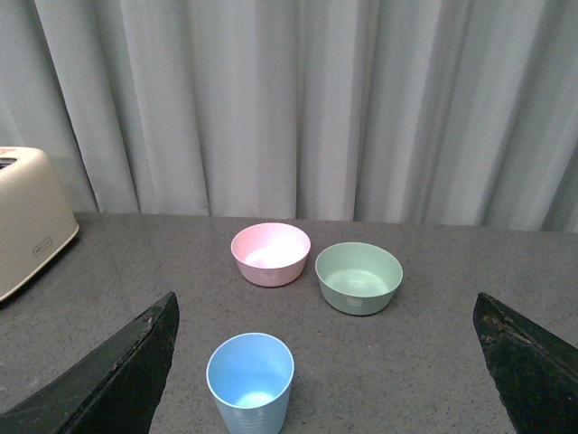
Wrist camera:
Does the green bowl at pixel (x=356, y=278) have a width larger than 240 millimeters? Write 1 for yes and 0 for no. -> 0
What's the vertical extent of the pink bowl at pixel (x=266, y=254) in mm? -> 45 millimeters.
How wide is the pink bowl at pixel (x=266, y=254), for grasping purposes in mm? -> 113 millimeters.
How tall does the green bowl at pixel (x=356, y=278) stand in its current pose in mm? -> 43 millimeters.
